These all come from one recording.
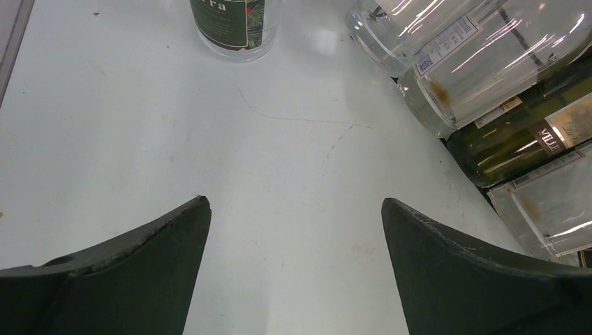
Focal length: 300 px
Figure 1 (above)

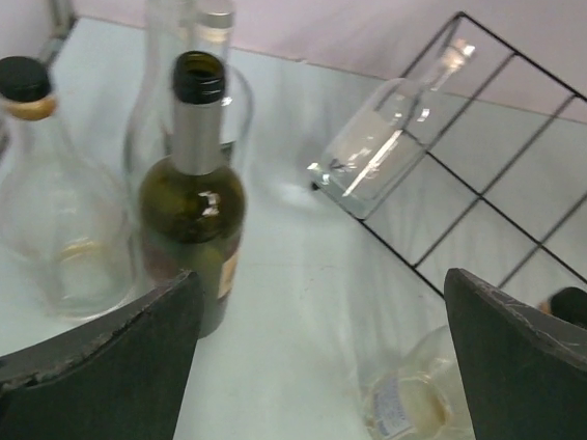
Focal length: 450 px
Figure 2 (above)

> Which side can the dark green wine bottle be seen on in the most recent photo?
left
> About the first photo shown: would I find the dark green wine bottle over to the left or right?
right
